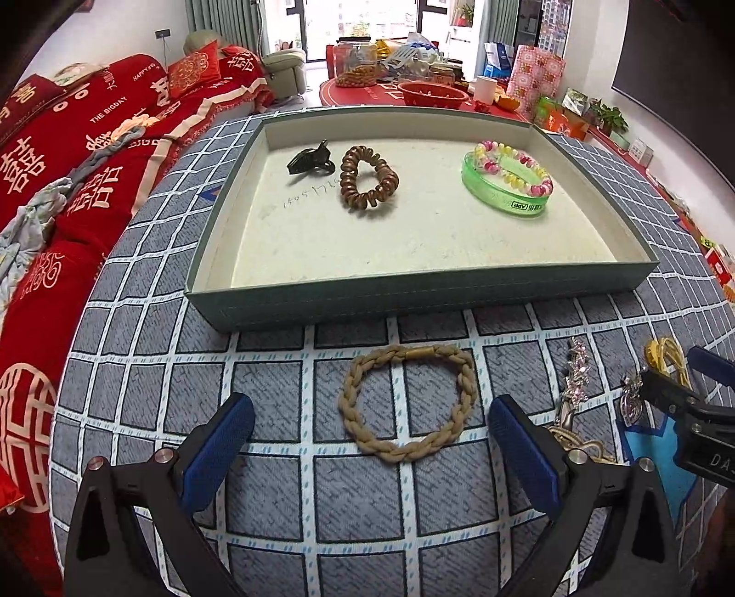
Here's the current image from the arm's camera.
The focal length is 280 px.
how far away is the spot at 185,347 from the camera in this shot 12.7 cm.
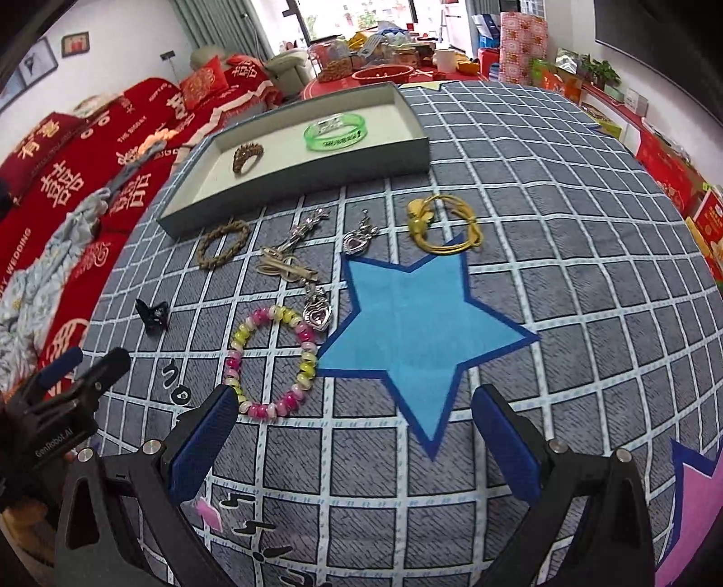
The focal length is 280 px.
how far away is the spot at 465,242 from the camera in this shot 17.4 cm.
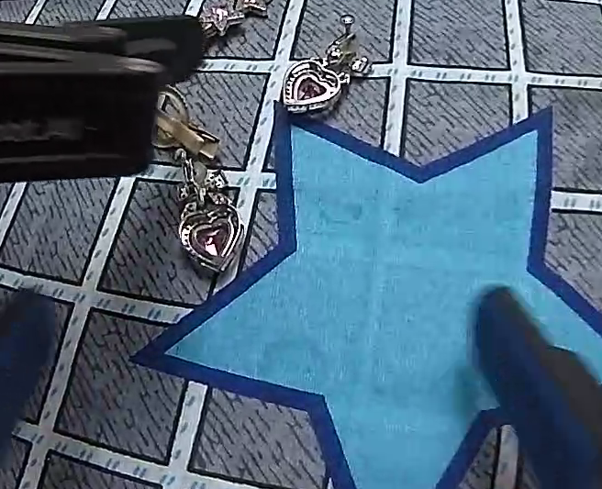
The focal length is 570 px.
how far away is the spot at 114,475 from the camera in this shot 13.3 cm.
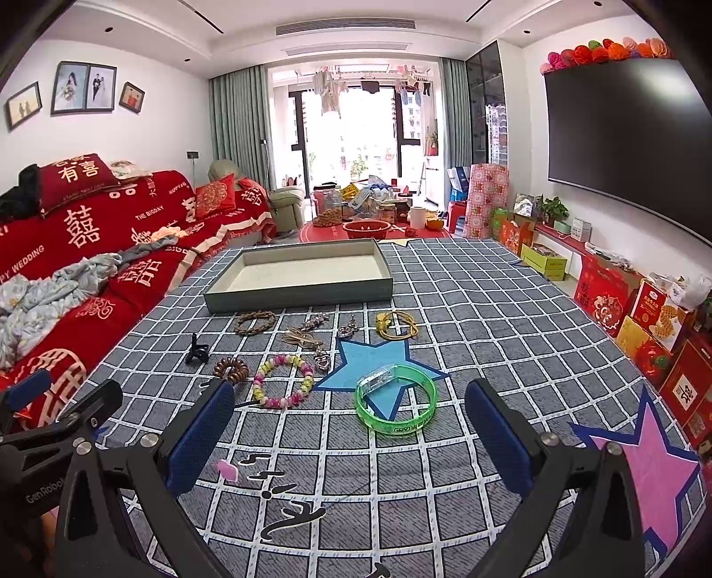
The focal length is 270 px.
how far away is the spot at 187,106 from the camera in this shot 211.6 cm.
